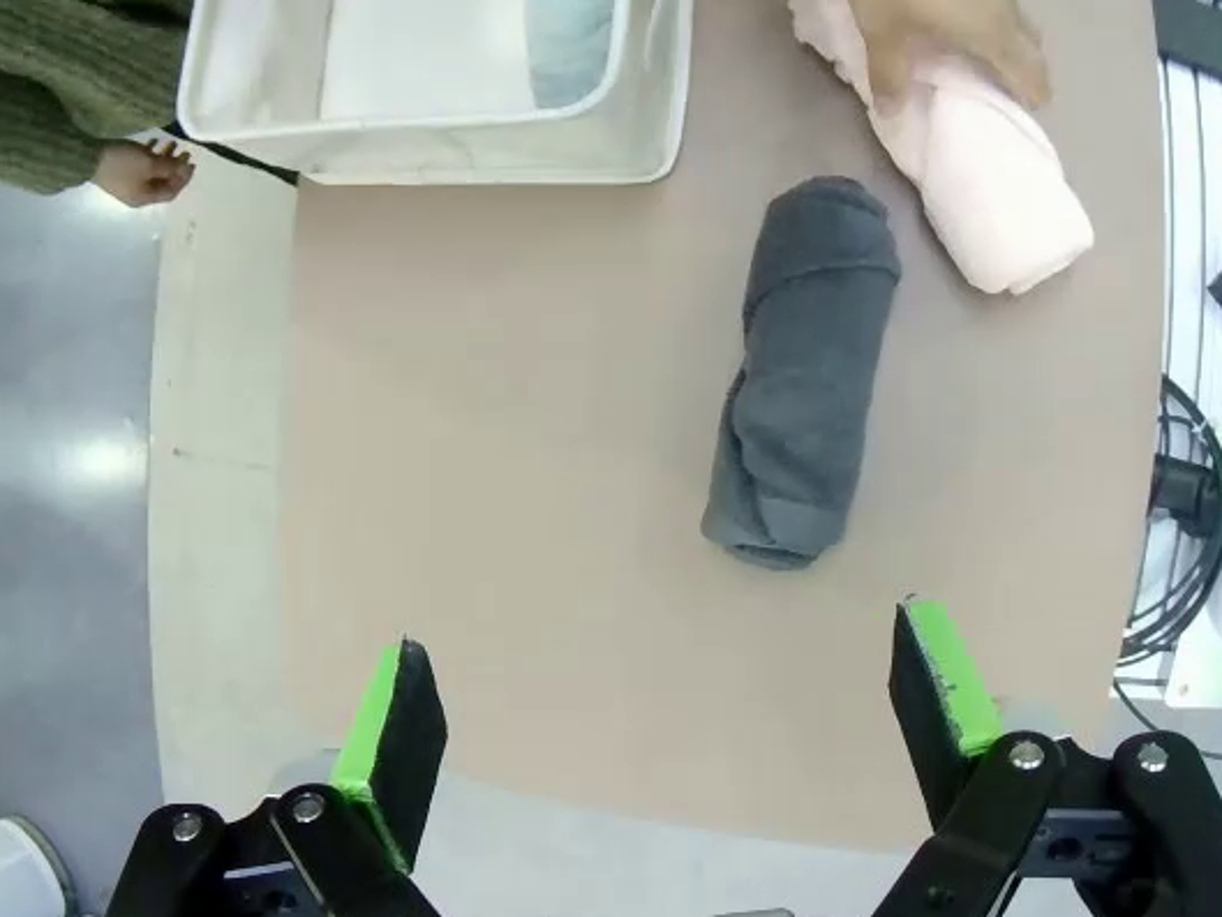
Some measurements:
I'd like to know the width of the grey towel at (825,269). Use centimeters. 6.9
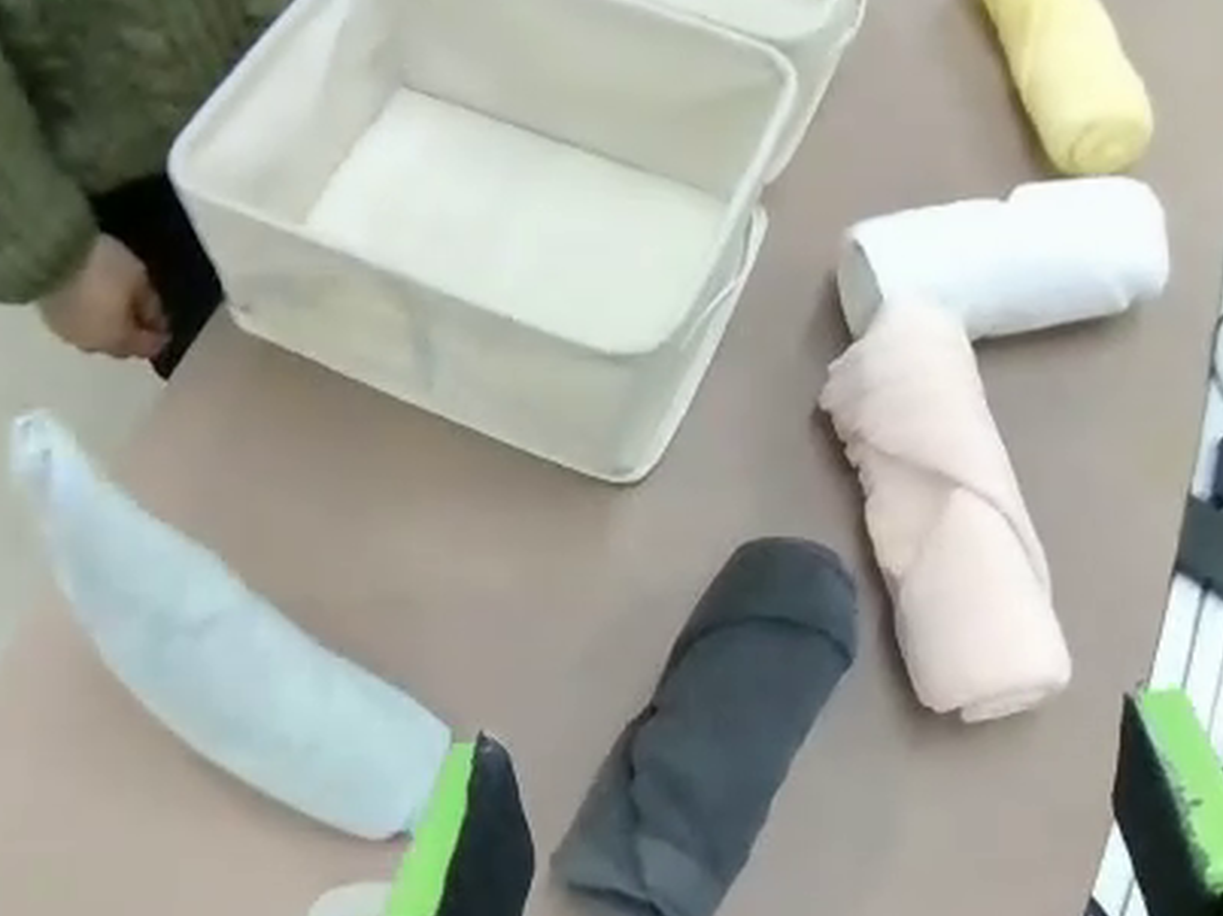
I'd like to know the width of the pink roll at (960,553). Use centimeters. 8.2
